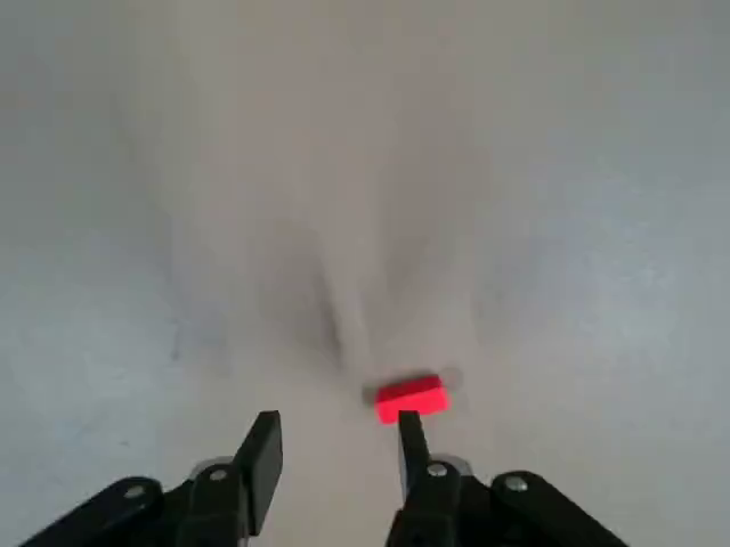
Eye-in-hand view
[request] Please verify whether the lens is less than 30 cm from the point at <49, 83>. True or false?
[reply] True
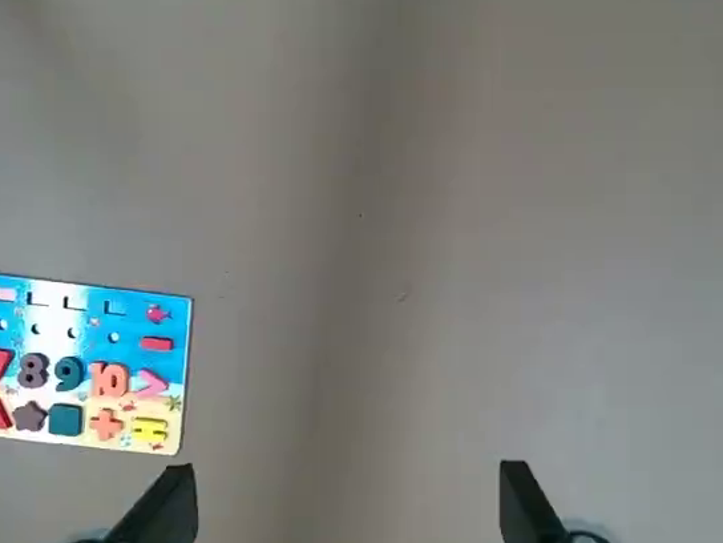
[request] Please verify whether the lens is less than 28 cm from the point at <420, 363>. True or false?
[reply] False
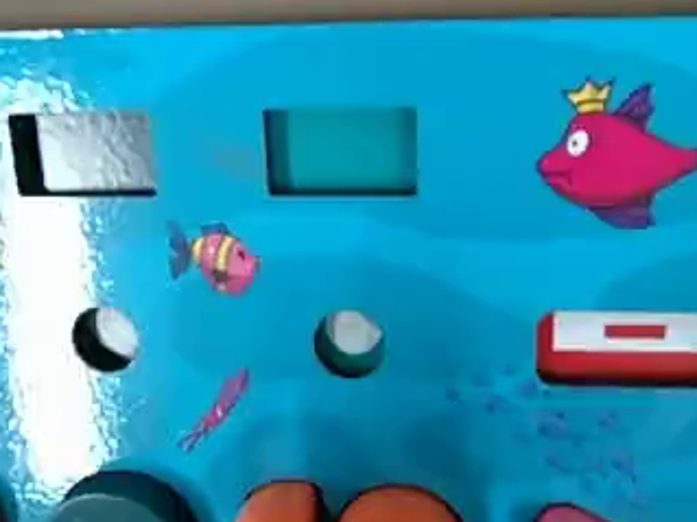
[request] Please verify whether the lens is less than 30 cm from the point at <241, 136>. True or false?
[reply] True
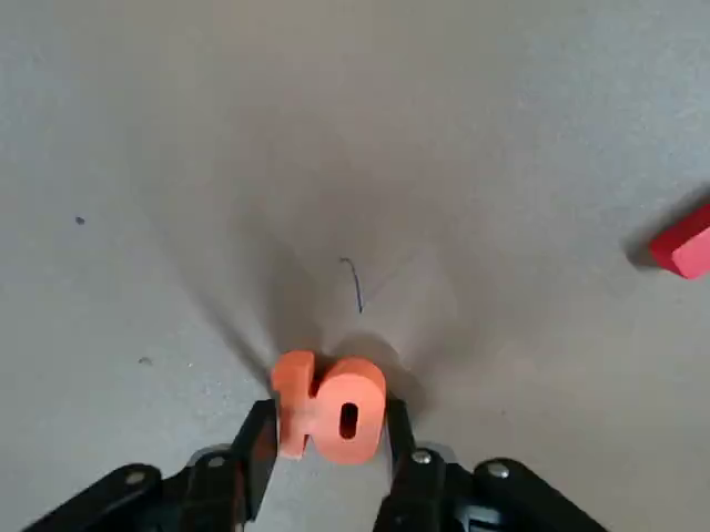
[request] Please verify whether the lens is less than 6 cm from the point at <429, 116>. True or false?
[reply] False
